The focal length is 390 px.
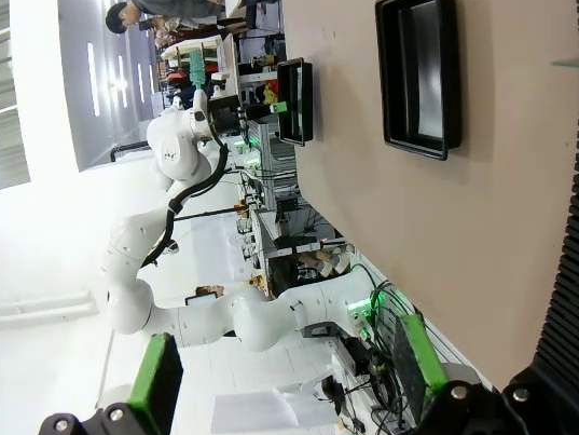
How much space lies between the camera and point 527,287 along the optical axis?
1.037 feet

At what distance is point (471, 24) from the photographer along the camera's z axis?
0.33 metres

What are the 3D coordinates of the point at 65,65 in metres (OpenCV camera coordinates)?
(-2.327, -1.583, 3.380)

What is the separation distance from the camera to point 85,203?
3.81 m

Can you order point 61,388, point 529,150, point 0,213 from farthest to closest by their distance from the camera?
point 0,213, point 61,388, point 529,150

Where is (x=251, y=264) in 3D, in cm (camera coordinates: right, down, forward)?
(-27.1, 33.8, 277.2)

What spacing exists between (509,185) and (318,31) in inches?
22.20

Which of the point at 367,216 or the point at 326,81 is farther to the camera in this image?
the point at 326,81

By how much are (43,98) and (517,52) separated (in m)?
4.22

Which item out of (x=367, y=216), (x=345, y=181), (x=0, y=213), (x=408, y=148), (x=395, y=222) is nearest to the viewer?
(x=408, y=148)

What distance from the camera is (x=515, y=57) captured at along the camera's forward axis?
0.28 m

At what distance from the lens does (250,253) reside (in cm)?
275.2

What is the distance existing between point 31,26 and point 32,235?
2.25 meters

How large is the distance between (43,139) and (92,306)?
197.4cm

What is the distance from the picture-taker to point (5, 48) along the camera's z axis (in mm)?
2990

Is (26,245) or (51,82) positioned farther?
(26,245)

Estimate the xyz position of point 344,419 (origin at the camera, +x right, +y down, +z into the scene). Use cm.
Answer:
(18.8, 70.3, 123.2)

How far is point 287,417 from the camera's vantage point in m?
1.09

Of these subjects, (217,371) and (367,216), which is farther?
(217,371)

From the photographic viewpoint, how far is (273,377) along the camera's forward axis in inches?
126.61

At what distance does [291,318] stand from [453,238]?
0.65 m

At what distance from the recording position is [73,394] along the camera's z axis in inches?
118.95

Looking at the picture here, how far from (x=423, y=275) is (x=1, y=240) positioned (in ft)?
15.23
